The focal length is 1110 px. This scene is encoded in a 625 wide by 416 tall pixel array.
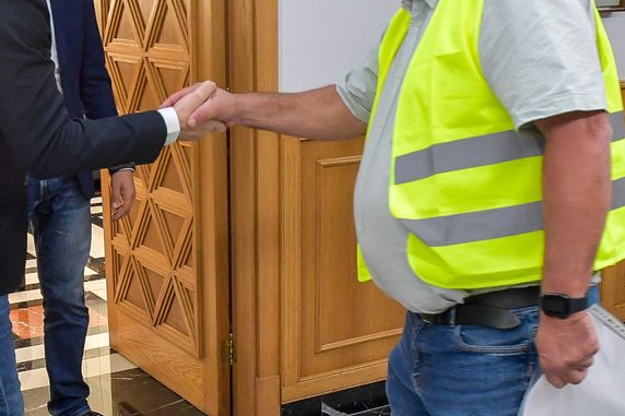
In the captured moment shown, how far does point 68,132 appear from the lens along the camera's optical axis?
1.99 metres

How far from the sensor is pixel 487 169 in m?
1.71

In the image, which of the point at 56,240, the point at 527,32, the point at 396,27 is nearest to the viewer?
the point at 527,32

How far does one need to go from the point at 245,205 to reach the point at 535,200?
5.48 feet

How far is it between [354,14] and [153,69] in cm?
68

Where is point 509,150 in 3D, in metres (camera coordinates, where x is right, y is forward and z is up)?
(0.29, 1.71, 0.09)

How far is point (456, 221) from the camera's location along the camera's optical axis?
172 cm

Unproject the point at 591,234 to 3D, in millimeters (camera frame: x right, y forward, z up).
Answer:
(407, 1663, -40)

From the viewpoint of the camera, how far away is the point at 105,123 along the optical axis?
6.83 ft

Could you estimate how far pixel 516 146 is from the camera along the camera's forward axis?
5.60 ft

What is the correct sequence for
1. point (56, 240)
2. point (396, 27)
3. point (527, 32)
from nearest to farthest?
point (527, 32) → point (396, 27) → point (56, 240)

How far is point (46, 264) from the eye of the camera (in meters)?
3.22

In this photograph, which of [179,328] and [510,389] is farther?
[179,328]

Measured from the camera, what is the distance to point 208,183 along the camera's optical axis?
336 cm

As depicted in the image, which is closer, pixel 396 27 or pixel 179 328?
pixel 396 27

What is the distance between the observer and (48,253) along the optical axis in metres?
3.21

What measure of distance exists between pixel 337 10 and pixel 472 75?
1667 millimetres

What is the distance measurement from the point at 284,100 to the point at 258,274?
42.4 inches

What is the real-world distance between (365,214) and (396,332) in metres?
1.87

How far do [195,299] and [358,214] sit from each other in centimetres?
175

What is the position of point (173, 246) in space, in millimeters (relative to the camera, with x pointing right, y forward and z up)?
(-460, 3632, -126)

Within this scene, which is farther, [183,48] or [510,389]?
[183,48]

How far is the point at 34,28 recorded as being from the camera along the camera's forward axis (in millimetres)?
1934
